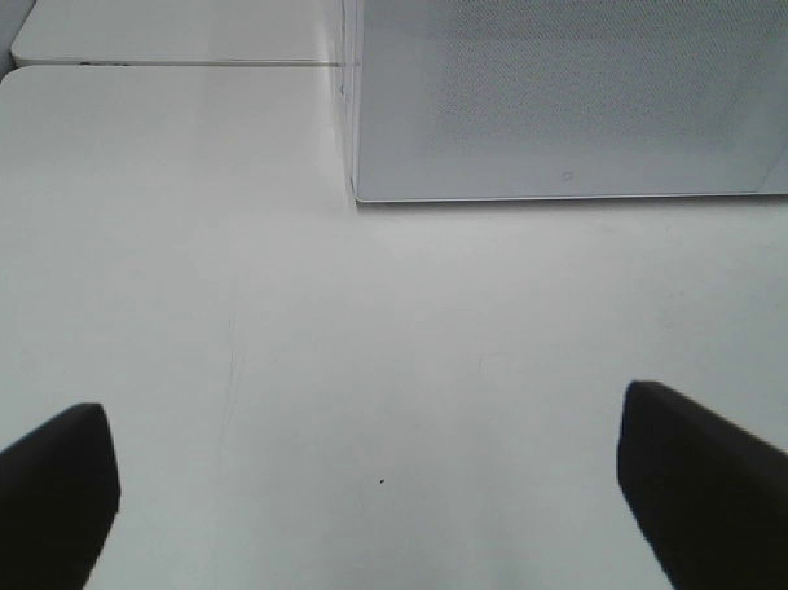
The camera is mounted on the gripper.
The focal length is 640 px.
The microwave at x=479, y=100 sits 386 millimeters from the gripper's fingertips.
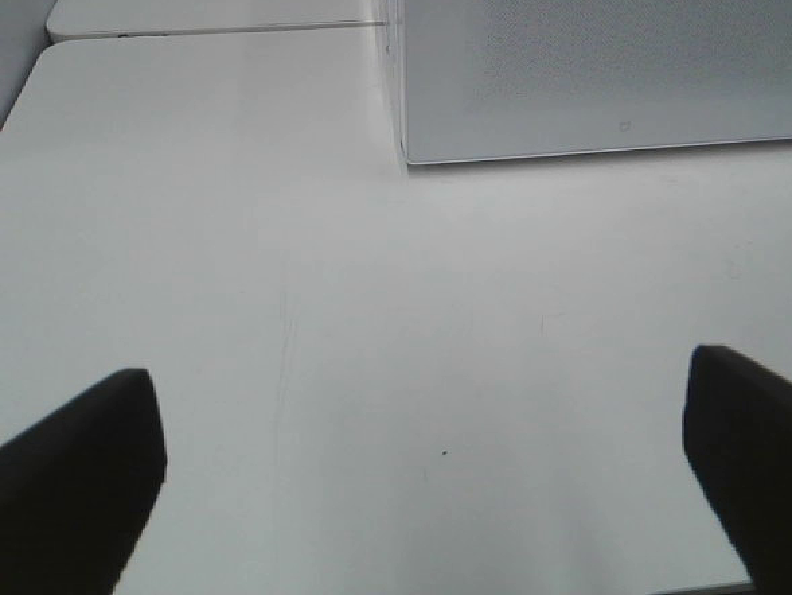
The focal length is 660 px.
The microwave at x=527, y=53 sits 370 millimeters from the gripper's fingertips.
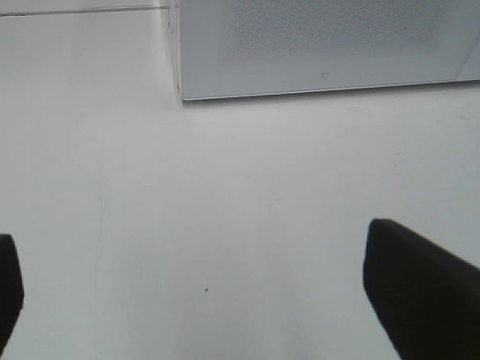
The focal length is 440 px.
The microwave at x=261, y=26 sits 371 millimeters from the gripper's fingertips.
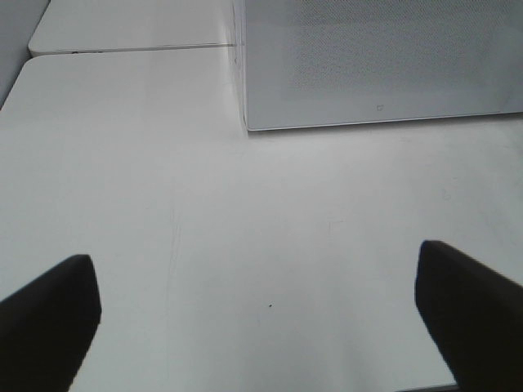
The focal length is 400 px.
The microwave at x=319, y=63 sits 371 millimeters from the gripper's fingertips.
